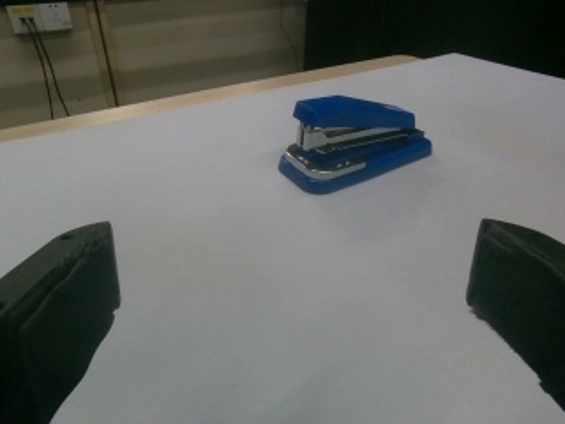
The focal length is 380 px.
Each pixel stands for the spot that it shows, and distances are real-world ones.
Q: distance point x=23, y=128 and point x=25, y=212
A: 225 mm.
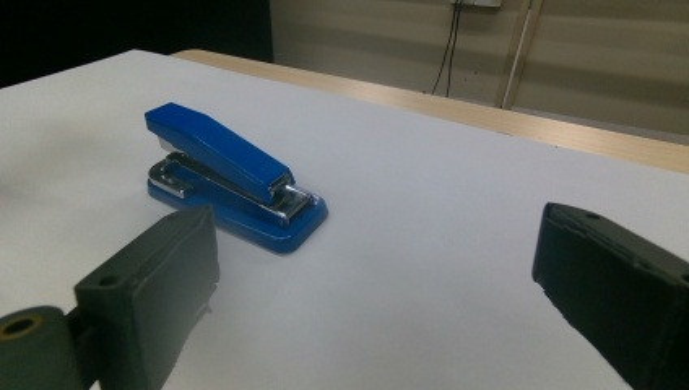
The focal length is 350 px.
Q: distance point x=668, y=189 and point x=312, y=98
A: 315 mm.
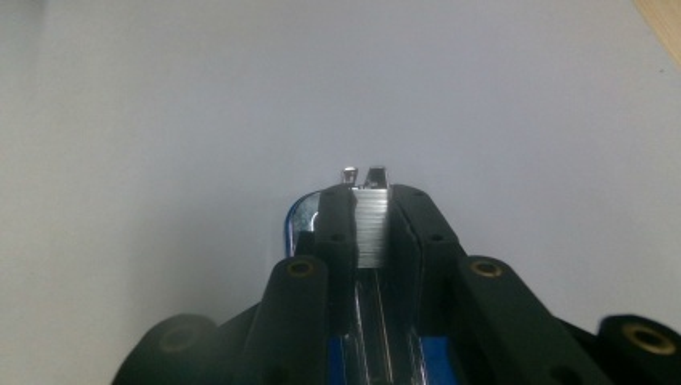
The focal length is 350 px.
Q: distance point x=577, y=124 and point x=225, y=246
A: 177 mm.
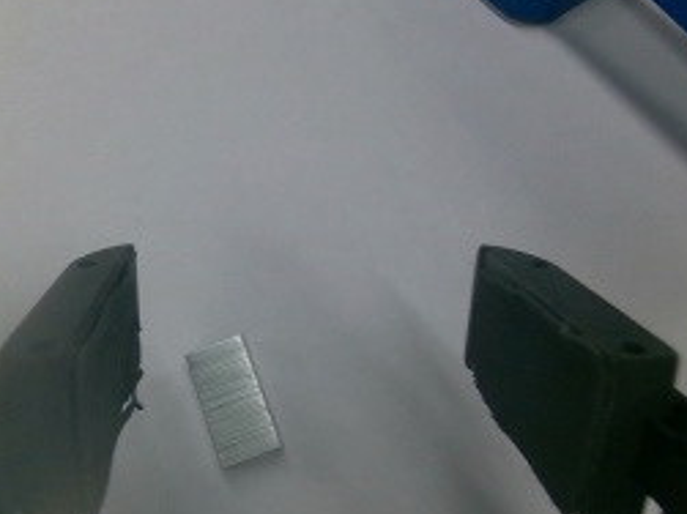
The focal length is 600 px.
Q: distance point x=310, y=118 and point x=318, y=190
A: 20 mm.
